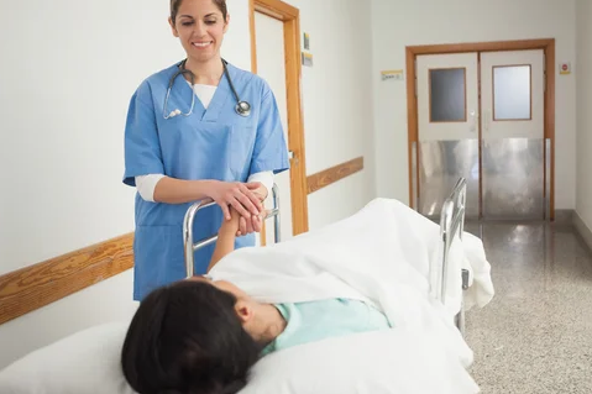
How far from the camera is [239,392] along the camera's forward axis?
4.02ft

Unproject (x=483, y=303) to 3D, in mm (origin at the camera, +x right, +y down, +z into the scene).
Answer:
(678, 383, 2560)

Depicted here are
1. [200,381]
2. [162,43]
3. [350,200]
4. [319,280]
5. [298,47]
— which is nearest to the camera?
[200,381]

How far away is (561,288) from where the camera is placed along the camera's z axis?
4621 mm

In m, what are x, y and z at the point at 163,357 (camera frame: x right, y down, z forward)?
(-0.21, 0.26, 1.16)

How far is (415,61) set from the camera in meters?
7.51

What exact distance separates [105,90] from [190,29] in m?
0.96

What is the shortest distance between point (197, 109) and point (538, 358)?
85.4 inches

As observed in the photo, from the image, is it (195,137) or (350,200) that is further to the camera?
(350,200)

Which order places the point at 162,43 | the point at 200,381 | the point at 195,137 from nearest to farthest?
the point at 200,381 < the point at 195,137 < the point at 162,43

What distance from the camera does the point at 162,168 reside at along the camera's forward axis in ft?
6.75

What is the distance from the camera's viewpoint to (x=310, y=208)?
18.0ft

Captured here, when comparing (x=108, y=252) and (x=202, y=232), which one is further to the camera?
(x=108, y=252)

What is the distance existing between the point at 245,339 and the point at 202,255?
95cm

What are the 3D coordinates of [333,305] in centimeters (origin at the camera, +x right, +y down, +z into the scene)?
(8, 24, 158)

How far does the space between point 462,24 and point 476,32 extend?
17 cm

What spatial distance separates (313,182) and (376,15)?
110 inches

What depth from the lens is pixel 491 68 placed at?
727cm

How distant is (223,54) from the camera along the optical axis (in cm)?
395

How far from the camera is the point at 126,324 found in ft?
4.99

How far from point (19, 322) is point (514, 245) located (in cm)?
467

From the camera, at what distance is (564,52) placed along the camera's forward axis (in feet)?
22.9

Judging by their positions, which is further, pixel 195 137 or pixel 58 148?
pixel 58 148
